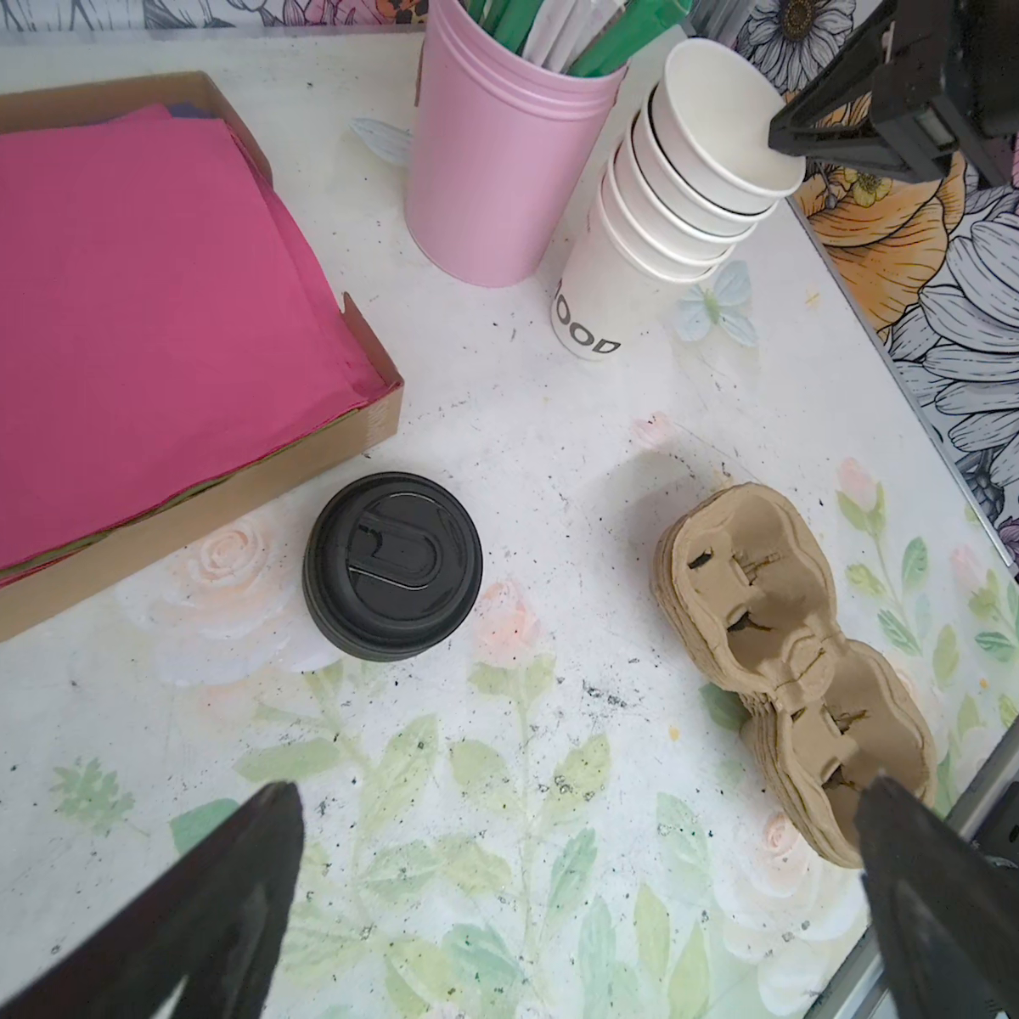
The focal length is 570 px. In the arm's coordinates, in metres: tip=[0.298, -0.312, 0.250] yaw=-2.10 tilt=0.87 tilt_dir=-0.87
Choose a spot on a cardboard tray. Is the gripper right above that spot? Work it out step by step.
Cardboard tray: at (166, 537)
Going straight down, the gripper lands at: (420, 743)
Gap right in the picture ≈ -0.127 m
Gap up in the picture ≈ 0.089 m
Picture right, in the arm's axes = (cos(yaw), sin(yaw)) = (cos(-2.10), sin(-2.10)) = (-0.505, -0.863)
Picture up, in the arm's axes = (-sin(yaw), cos(yaw)) = (0.863, -0.505)
Move = gap right × picture right + gap up × picture up = -0.127 × (-0.505, -0.863) + 0.089 × (0.863, -0.505) = (0.141, 0.065) m
Goal = tip + move = (0.298, -0.312) + (0.141, 0.065) = (0.439, -0.247) m
Length of the move = √(0.141² + 0.065²) = 0.155 m
Lined up (within 0.02 m)? 0.155 ≥ 0.02, so no
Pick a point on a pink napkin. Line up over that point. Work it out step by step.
Pink napkin: at (26, 327)
Going straight down, the gripper lands at: (420, 743)
Gap right in the picture ≈ -0.195 m
Gap up in the picture ≈ 0.172 m
Picture right, in the arm's axes = (cos(yaw), sin(yaw)) = (cos(-2.10), sin(-2.10)) = (-0.505, -0.863)
Picture up, in the arm's axes = (-sin(yaw), cos(yaw)) = (0.863, -0.505)
Move = gap right × picture right + gap up × picture up = -0.195 × (-0.505, -0.863) + 0.172 × (0.863, -0.505) = (0.247, 0.081) m
Goal = tip + move = (0.298, -0.312) + (0.247, 0.081) = (0.545, -0.231) m
Length of the move = √(0.247² + 0.081²) = 0.260 m
Lined up before moving (within 0.02 m)? 0.260 ≥ 0.02, so no
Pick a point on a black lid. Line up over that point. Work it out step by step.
Black lid: at (393, 565)
Going straight down, the gripper lands at: (420, 743)
Gap right in the picture ≈ -0.025 m
Gap up in the picture ≈ 0.082 m
Picture right, in the arm's axes = (cos(yaw), sin(yaw)) = (cos(-2.10), sin(-2.10)) = (-0.505, -0.863)
Picture up, in the arm's axes = (-sin(yaw), cos(yaw)) = (0.863, -0.505)
Move = gap right × picture right + gap up × picture up = -0.025 × (-0.505, -0.863) + 0.082 × (0.863, -0.505) = (0.083, -0.020) m
Goal = tip + move = (0.298, -0.312) + (0.083, -0.020) = (0.381, -0.332) m
Length of the move = √(0.083² + (-0.020)²) = 0.085 m
Lined up before moving (within 0.02 m)? 0.085 ≥ 0.02, so no
